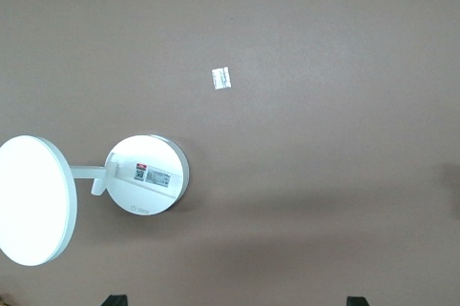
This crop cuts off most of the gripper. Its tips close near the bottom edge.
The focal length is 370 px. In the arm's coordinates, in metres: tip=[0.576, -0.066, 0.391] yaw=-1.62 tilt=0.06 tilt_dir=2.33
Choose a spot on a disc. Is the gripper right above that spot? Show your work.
Disc: pixel (144, 175)
Spot straight below the gripper: (266, 170)
Offset right in the picture ≈ -0.176 m
Offset up in the picture ≈ -0.001 m
Picture right, in the arm's axes = (cos(yaw), sin(yaw)) = (cos(-1.62), sin(-1.62)) = (-0.049, -0.999)
Picture up, in the arm's axes = (-sin(yaw), cos(yaw)) = (0.999, -0.049)
Move = offset right * picture right + offset up * picture up = -0.176 * (-0.049, -0.999) + (-0.001) * (0.999, -0.049) = (0.008, 0.176) m
New position = tip + move = (0.576, -0.066) + (0.008, 0.176) = (0.584, 0.110) m
Length of the move = sqrt(0.008^2 + 0.176^2) = 0.176 m
Lined up (within 0.02 m)? 0.176 >= 0.02, so no
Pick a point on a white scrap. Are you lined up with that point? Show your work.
White scrap: pixel (221, 77)
Spot straight below the gripper: (266, 170)
Offset right in the picture ≈ -0.063 m
Offset up in the picture ≈ 0.140 m
Picture right, in the arm's axes = (cos(yaw), sin(yaw)) = (cos(-1.62), sin(-1.62)) = (-0.049, -0.999)
Picture up, in the arm's axes = (-sin(yaw), cos(yaw)) = (0.999, -0.049)
Move = offset right * picture right + offset up * picture up = -0.063 * (-0.049, -0.999) + 0.140 * (0.999, -0.049) = (0.143, 0.056) m
New position = tip + move = (0.576, -0.066) + (0.143, 0.056) = (0.719, -0.010) m
Length of the move = sqrt(0.143^2 + 0.056^2) = 0.154 m
Lined up (within 0.02 m)? 0.154 >= 0.02, so no
